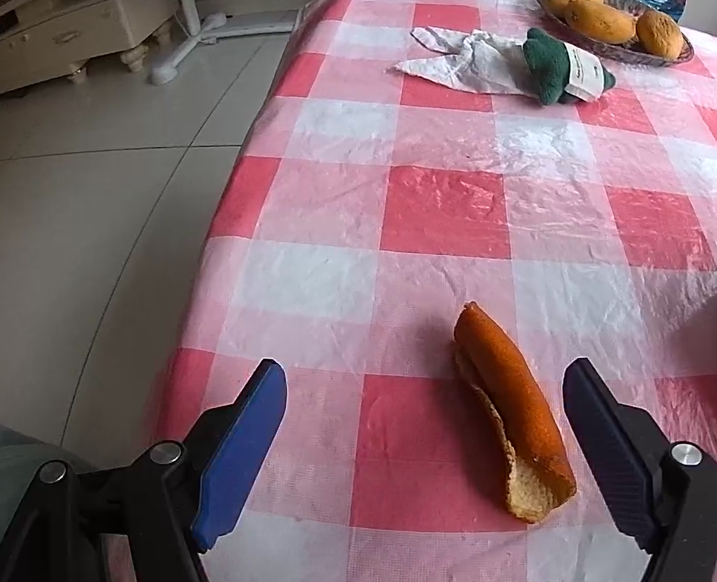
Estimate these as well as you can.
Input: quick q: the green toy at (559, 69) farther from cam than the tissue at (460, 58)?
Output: No.
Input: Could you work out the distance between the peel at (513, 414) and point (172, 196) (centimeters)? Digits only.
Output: 85.9
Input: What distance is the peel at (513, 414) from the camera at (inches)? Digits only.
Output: 4.9
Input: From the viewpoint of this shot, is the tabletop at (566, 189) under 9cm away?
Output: No.
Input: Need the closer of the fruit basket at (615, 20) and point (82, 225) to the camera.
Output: fruit basket at (615, 20)
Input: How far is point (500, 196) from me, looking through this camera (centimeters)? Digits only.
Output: 19.1
